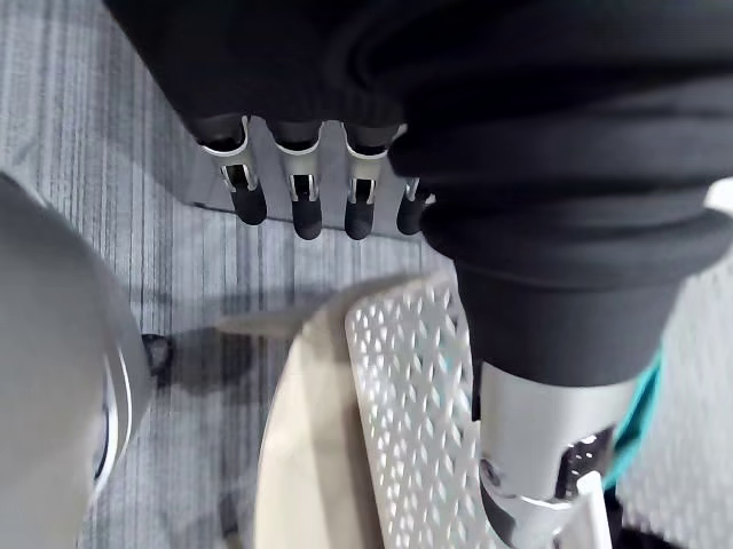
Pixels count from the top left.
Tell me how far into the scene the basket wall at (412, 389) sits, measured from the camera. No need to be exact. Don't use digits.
Nineteen centimetres.
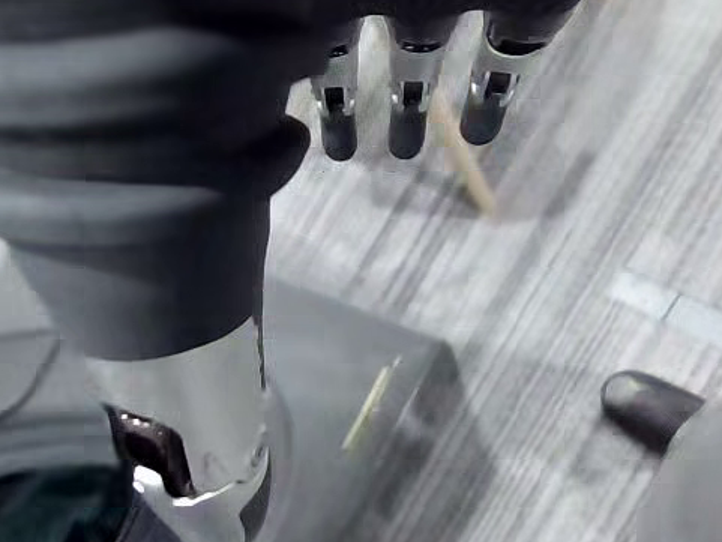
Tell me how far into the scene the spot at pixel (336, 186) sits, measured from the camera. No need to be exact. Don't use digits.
Seventy-six centimetres.
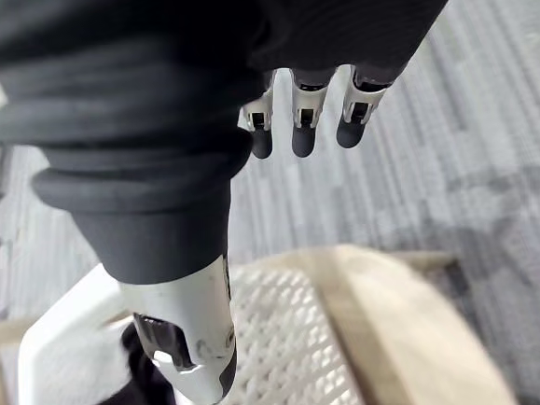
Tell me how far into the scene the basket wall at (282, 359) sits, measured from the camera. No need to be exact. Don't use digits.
Seventeen centimetres.
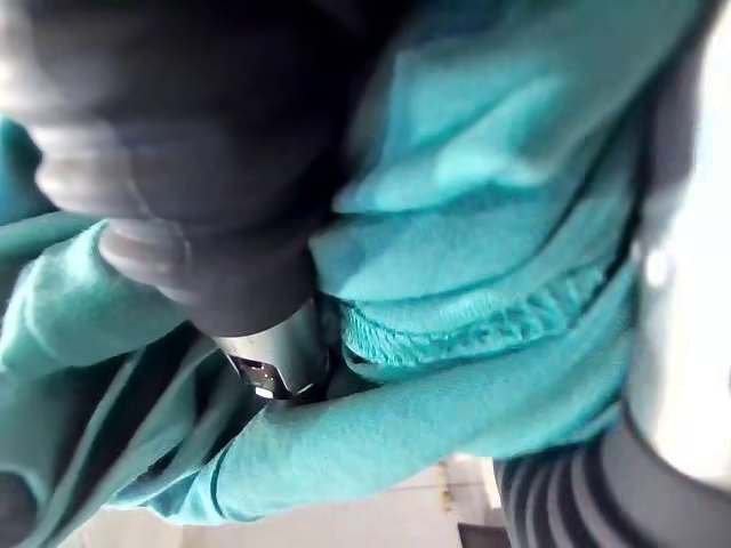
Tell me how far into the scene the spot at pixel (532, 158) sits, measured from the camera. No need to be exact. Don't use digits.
Six centimetres.
